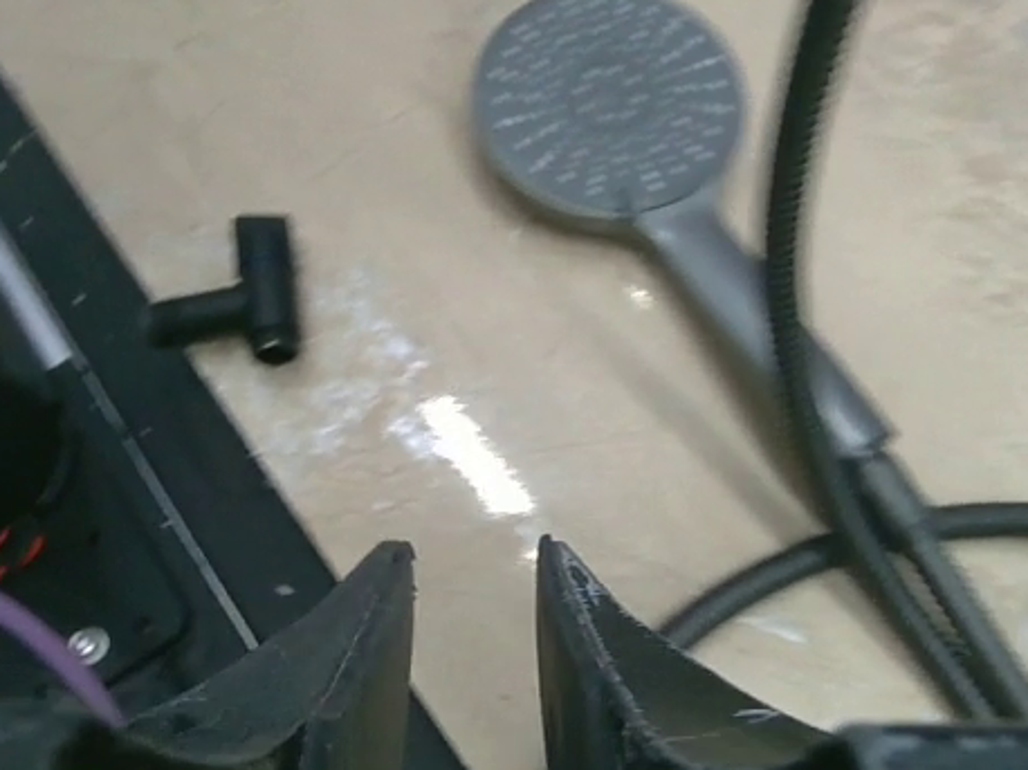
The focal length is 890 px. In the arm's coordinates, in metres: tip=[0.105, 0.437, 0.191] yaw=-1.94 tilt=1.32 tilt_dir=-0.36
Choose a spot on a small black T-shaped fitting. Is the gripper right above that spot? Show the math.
Small black T-shaped fitting: pixel (259, 306)
Where the gripper would land: (496, 720)
Error right in the picture ≈ -0.093 m
Error up in the picture ≈ 0.157 m
Picture right, in the arm's axes = (cos(yaw), sin(yaw)) = (cos(-1.94), sin(-1.94)) = (-0.361, -0.933)
Picture up, in the arm's axes = (-sin(yaw), cos(yaw)) = (0.933, -0.361)
Move = error right × picture right + error up × picture up = -0.093 × (-0.361, -0.933) + 0.157 × (0.933, -0.361) = (0.180, 0.030) m
Goal = tip + move = (0.105, 0.437) + (0.180, 0.030) = (0.285, 0.467) m
Length of the move = √(0.180² + 0.030²) = 0.182 m
Lined up (within 0.02 m)? 0.182 ≥ 0.02, so no
